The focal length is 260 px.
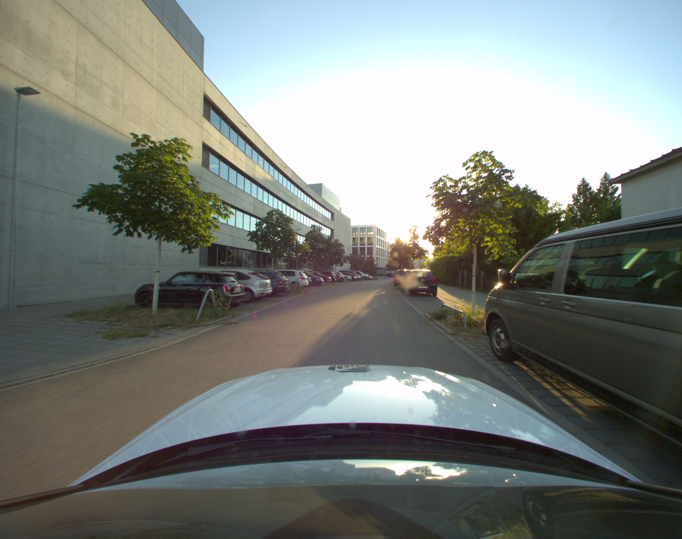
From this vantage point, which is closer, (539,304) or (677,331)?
(677,331)

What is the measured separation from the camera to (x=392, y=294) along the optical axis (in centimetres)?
1471

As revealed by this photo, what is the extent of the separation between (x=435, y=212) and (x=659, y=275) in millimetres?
6047

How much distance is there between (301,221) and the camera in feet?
127

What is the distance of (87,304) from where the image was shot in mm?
9153

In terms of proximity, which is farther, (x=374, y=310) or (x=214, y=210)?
(x=374, y=310)

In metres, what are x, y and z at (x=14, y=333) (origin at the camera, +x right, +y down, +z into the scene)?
(-7.14, 1.39, 5.50)

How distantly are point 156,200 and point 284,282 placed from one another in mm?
7796

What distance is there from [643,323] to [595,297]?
43cm

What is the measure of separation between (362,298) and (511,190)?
27.8 ft

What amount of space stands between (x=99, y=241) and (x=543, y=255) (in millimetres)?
15547

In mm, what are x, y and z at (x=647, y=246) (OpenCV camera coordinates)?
(2408, -173, 2040)

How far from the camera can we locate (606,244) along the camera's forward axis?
2453 millimetres

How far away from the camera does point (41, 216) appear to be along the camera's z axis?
9.21 metres

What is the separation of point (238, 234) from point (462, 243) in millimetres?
20311

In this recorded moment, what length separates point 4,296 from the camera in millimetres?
8286

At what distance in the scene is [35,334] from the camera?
540 cm

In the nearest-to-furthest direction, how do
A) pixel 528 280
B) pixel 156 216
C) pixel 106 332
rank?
pixel 528 280 < pixel 106 332 < pixel 156 216

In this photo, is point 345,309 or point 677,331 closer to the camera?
point 677,331

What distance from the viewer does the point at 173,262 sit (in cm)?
1538

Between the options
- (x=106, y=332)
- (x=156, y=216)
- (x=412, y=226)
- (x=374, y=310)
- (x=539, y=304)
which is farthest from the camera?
(x=412, y=226)

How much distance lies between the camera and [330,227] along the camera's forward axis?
51679 millimetres

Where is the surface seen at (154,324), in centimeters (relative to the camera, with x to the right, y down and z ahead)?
(-499, 145, 665)
